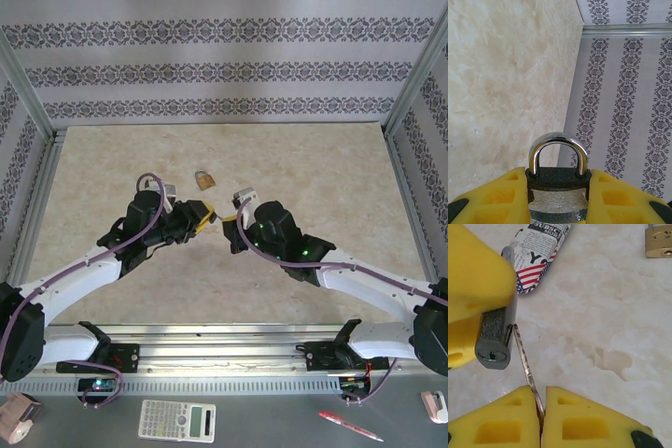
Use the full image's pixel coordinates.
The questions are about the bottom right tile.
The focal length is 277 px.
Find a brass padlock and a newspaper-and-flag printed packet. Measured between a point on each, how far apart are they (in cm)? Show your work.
Brass padlock: pixel (666, 239), depth ≈ 32.9 cm
Newspaper-and-flag printed packet: pixel (542, 243), depth ≈ 36.6 cm
Difference across the image ≈ 14.8 cm
Depth difference = 36.6 − 32.9 = 3.7 cm
Distance = √(difference across the image² + depth difference²) = √(14.8² + 3.7²) = 15.3 cm
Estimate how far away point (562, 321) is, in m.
0.327
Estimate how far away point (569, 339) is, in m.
0.312
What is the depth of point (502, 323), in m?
0.094
